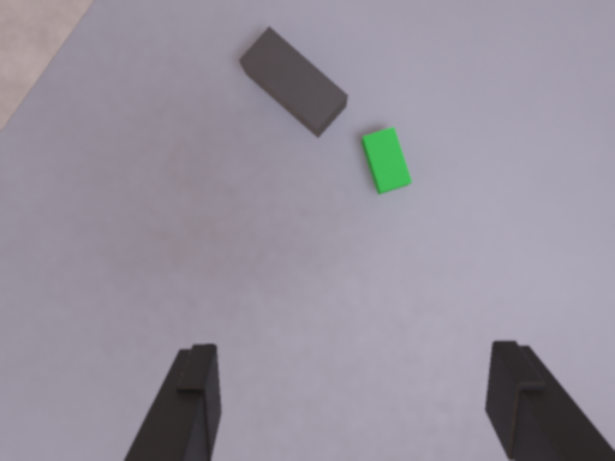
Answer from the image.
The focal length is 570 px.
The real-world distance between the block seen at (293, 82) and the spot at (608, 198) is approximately 241 mm.
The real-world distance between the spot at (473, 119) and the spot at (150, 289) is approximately 268 mm.
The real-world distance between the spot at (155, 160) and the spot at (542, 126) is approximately 284 mm.
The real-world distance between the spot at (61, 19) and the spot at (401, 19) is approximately 1000 mm.
